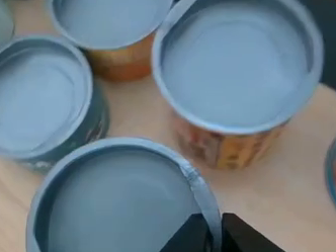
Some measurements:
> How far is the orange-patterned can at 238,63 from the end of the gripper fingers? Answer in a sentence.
The fingertips are 2.5 in from the orange-patterned can at 238,63.
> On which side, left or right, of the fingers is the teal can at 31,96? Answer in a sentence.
I'm going with left.
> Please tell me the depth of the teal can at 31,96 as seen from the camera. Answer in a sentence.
It's about 6.3 in away.
